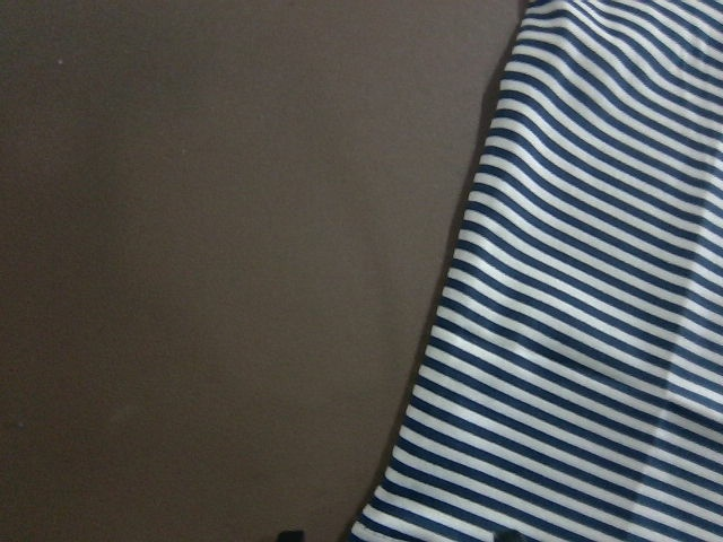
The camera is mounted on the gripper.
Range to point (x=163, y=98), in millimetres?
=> 175 millimetres
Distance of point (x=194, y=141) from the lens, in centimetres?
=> 17.5 centimetres
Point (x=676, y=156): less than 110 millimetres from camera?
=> No
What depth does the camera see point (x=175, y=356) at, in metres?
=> 0.170 metres
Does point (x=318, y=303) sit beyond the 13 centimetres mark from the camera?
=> Yes
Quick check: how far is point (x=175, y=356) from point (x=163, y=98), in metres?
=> 0.085 metres
